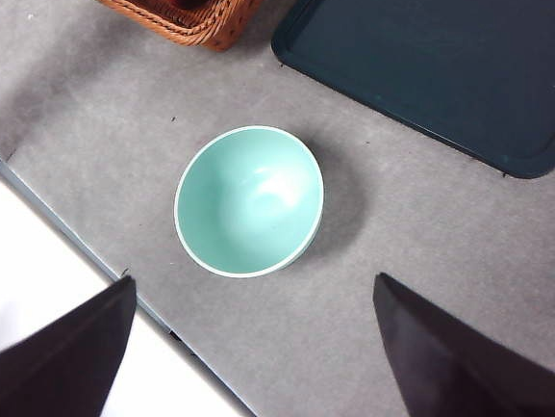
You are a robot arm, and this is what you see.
Q: In the image from the wrist camera, what shift lines the gripper up on the dark tray at (430,46)?
A: right: 14.9 cm and up: 4.7 cm
Q: Along the tool's pointing axis, how far past the tip is the dark tray at (430,46)?
A: 28.4 cm
